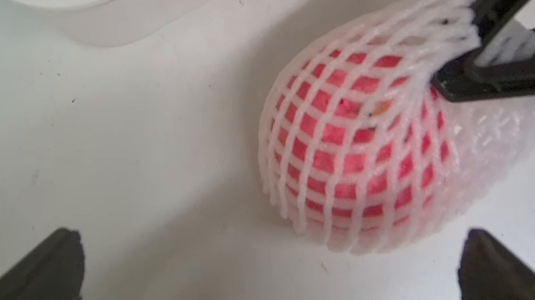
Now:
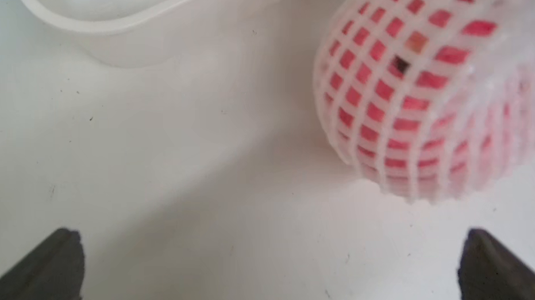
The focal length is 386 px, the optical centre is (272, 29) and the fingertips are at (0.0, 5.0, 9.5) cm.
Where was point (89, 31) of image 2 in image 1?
[59, 7]
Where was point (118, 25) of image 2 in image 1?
out of view
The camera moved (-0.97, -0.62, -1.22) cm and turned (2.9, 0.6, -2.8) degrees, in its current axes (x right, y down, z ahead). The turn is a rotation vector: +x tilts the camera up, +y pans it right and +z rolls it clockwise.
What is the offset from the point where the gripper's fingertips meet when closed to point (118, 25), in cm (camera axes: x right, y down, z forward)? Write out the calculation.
Match in image 1: out of view, so can't triangulate
Depth ≈ 18.0 cm
Right of the camera = (x - centre x) * depth / focal length = (118 - 272) * 18.0 / 386 = -7.2 cm
Down from the camera = (y - centre y) * depth / focal length = (25 - 29) * 18.0 / 386 = -0.2 cm
From the fingertips = (right, down, depth) - fingertips = (-7.2, -0.2, 18.0) - (0.0, 5.0, 9.5) = (-7.2, -5.2, 8.5) cm
Is that point where the fingertips would close? no
